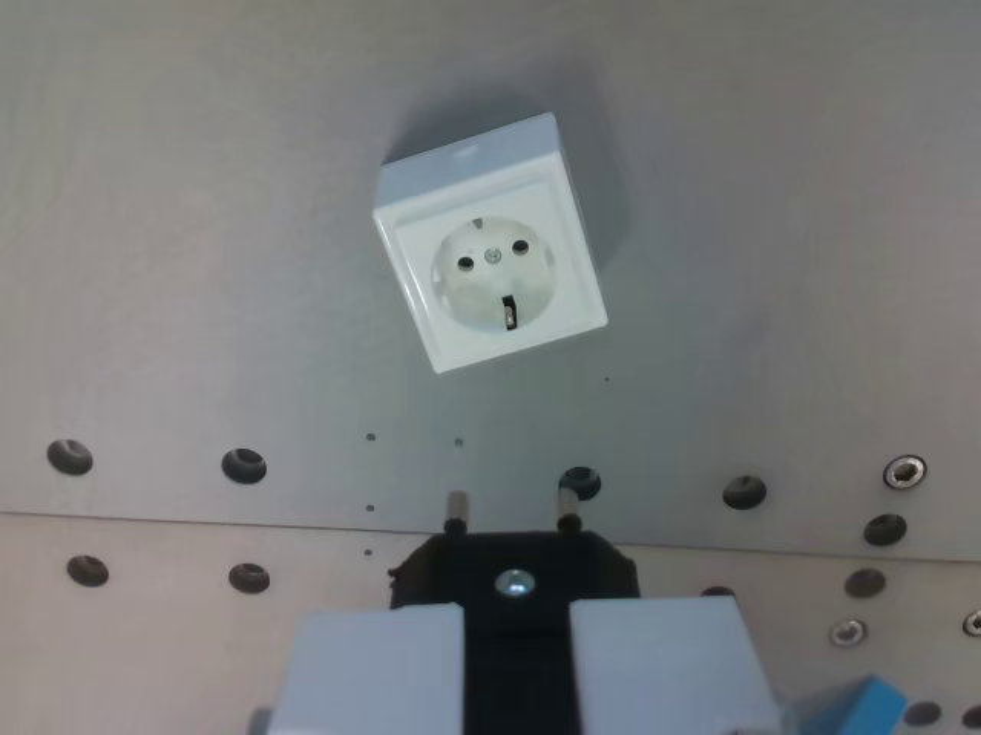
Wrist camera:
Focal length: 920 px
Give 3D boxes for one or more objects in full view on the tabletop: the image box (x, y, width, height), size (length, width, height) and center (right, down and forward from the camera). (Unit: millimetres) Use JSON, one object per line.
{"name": "white power socket", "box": [374, 113, 233, 259], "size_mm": [62, 60, 51], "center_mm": [1, -44, 312]}

